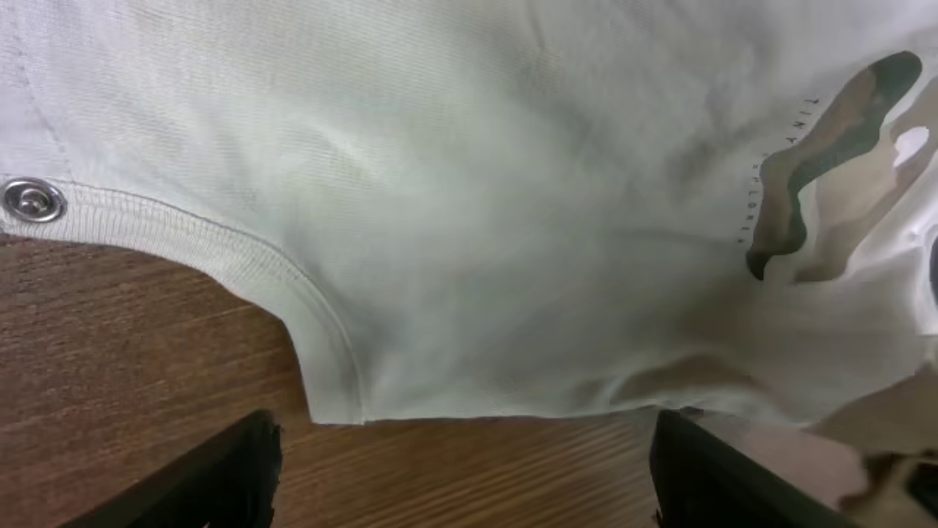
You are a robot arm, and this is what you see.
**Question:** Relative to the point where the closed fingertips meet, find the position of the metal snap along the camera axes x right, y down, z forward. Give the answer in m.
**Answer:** (-0.085, -0.047, -0.002)

